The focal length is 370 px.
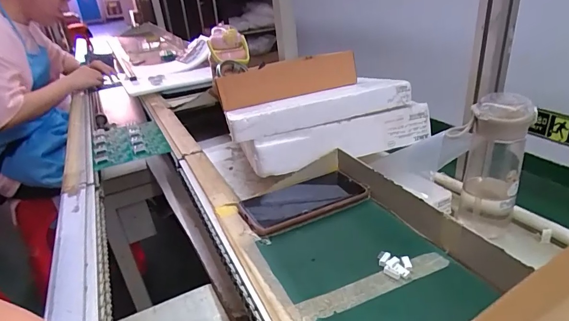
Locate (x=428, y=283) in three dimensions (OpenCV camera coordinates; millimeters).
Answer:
(139, 119, 355)

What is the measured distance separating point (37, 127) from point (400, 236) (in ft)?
4.633

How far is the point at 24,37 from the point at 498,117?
1.512m

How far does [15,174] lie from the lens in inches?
48.65

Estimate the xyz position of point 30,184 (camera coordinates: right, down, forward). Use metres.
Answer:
(-0.861, 0.082, 1.246)

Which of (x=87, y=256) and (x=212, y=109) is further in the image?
(x=212, y=109)

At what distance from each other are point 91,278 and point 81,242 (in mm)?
86

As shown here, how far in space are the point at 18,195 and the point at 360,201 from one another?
1.309 metres

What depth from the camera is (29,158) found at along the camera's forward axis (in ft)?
4.068

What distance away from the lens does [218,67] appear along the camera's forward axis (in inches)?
39.81

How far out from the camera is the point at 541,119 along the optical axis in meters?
1.805

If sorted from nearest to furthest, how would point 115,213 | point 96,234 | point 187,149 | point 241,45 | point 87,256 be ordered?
point 87,256 → point 96,234 → point 187,149 → point 115,213 → point 241,45

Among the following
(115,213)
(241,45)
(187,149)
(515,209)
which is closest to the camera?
(515,209)

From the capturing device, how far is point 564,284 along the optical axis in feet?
0.883

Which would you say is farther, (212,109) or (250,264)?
(212,109)

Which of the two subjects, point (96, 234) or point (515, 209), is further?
point (515, 209)

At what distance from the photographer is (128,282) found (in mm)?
984

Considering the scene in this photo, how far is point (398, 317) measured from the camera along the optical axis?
1.040 feet

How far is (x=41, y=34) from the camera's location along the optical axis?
1464 millimetres

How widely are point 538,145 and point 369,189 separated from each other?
188.5 cm

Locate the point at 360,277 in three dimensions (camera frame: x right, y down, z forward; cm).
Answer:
(7.5, 11.6, 36.7)

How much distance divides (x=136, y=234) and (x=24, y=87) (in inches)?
22.90

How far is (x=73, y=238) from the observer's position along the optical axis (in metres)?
0.488
